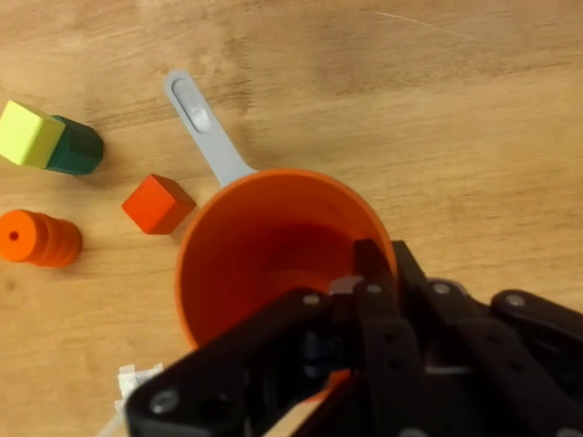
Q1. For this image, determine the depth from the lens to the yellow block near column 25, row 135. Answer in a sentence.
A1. In this image, the depth of the yellow block near column 25, row 135 is roughly 28.6 cm.

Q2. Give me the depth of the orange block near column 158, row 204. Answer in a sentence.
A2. Seen from the camera, the orange block near column 158, row 204 lies at a depth of 30.1 cm.

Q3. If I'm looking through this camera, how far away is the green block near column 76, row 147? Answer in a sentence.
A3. The green block near column 76, row 147 is at a depth of 32.0 cm.

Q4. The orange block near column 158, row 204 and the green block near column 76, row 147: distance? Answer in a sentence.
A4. The vector from the orange block near column 158, row 204 to the green block near column 76, row 147 has a length of 7.8 cm.

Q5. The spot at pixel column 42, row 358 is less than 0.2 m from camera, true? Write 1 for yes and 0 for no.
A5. 0

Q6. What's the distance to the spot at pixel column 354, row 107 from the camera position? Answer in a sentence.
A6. The camera is separated from the spot at pixel column 354, row 107 by 31.3 cm.

